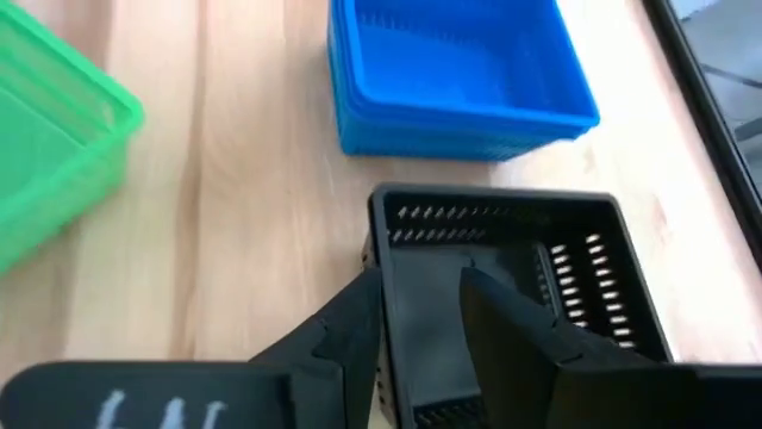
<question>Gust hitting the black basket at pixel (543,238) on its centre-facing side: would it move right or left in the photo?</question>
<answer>right</answer>
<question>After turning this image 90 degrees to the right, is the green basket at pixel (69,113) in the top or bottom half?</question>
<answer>top</answer>
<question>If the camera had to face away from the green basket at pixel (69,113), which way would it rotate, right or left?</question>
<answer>right</answer>
